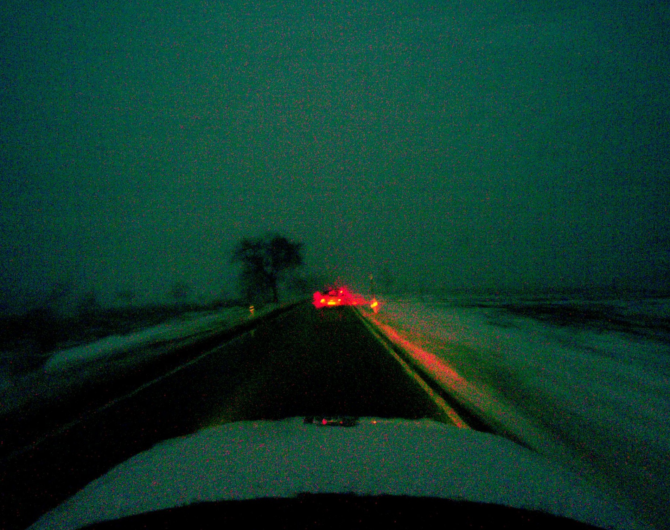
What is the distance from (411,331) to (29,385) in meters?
9.81

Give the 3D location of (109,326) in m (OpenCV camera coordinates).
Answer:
(-12.87, 3.47, 19.01)

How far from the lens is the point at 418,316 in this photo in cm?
1763

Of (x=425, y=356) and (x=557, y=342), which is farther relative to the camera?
(x=557, y=342)

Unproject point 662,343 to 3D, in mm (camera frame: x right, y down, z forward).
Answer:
(8481, 2011, 8933)

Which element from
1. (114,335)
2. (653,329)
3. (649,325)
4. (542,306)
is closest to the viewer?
(653,329)

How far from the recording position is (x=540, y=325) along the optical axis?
12.8 m

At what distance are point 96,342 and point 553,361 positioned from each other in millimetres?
14992

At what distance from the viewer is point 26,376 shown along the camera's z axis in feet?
19.9

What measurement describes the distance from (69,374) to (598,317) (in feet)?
59.8

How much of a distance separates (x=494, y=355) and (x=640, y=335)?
6.07m

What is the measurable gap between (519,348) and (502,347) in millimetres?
392

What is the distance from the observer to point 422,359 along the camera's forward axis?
7377 millimetres

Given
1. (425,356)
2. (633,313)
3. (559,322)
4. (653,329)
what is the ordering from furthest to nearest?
(633,313)
(559,322)
(653,329)
(425,356)

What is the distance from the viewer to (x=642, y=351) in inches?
314

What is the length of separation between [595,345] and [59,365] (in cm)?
1290

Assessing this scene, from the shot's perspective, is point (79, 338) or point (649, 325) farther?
point (79, 338)

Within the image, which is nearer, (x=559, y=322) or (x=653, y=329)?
(x=653, y=329)

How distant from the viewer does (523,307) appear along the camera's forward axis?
19.8 metres

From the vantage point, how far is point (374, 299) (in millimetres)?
18953

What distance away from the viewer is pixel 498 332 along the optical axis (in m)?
11.4

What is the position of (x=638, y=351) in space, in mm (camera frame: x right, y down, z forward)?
(7047, 1992, 7979)

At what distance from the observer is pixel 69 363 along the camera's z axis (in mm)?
7379
